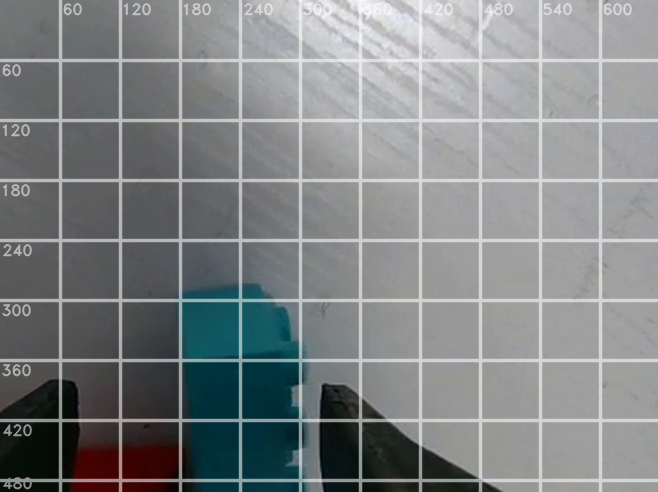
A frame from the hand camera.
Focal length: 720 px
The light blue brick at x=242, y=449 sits 138 millimeters from the camera.
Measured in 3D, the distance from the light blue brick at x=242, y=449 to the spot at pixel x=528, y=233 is 82 millimeters.
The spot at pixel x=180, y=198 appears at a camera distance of 151 millimeters.
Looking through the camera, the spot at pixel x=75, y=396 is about 143 millimeters away.
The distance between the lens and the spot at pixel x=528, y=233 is 172 millimeters.
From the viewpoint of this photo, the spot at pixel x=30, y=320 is 153 millimeters away.
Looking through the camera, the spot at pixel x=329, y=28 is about 146 millimeters away.
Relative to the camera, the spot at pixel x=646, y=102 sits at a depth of 166 millimeters.
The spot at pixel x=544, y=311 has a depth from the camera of 181 millimeters.
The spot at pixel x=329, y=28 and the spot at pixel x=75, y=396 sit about 91 millimeters from each other.
